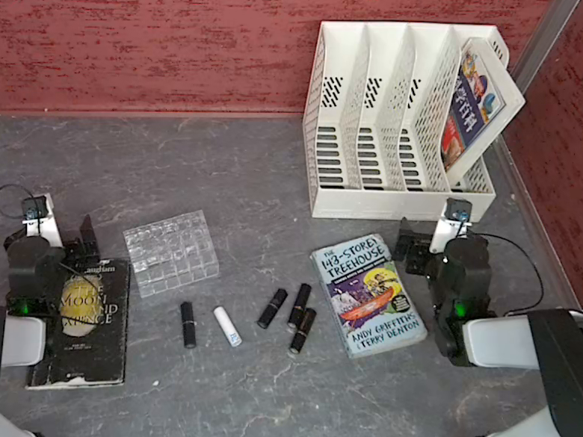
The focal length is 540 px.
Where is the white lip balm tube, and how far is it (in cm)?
(231, 332), 90.0 cm
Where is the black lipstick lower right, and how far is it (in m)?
(297, 341), 0.891 m
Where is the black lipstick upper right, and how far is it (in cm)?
(293, 322), 91.9 cm
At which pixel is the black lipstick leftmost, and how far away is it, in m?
(188, 326), 0.910 m
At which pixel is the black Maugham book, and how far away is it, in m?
(89, 326), 0.894 m
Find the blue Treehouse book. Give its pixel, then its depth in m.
(374, 311), 0.912 m
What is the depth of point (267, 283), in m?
0.975
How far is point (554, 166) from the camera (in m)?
1.080
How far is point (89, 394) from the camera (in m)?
0.848
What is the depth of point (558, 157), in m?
1.073
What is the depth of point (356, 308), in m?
0.920
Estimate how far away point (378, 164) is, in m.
1.147
